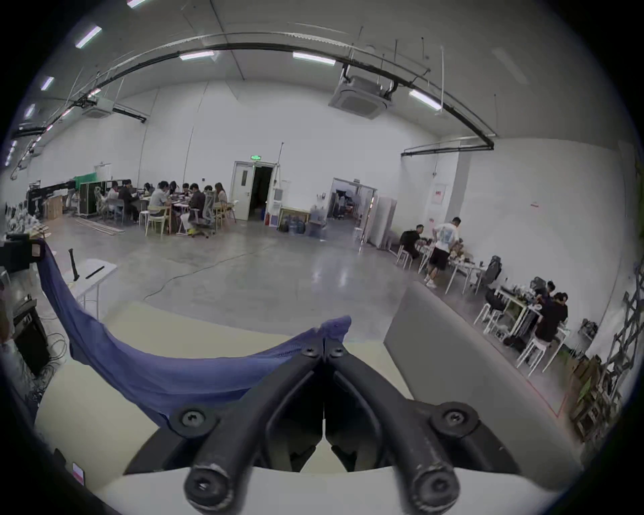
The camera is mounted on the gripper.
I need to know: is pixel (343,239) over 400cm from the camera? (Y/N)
Y.
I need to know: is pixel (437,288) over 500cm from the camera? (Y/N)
N.
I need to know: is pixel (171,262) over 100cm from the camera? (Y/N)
Y.
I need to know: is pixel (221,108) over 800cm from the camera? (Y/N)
N.
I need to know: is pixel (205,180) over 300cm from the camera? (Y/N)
Y.
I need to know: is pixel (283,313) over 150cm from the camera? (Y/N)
Y.
